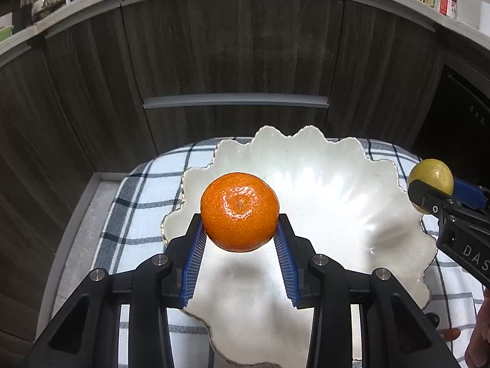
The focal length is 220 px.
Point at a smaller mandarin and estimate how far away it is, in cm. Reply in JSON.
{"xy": [239, 205], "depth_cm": 10.4}
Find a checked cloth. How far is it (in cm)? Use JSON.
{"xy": [149, 194], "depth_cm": 28.5}
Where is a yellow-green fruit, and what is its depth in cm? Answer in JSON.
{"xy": [424, 170], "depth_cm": 12.6}
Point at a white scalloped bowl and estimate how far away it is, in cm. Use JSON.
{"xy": [342, 200], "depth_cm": 26.5}
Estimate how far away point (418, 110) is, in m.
0.574
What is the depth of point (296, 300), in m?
0.065
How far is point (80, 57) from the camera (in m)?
0.492
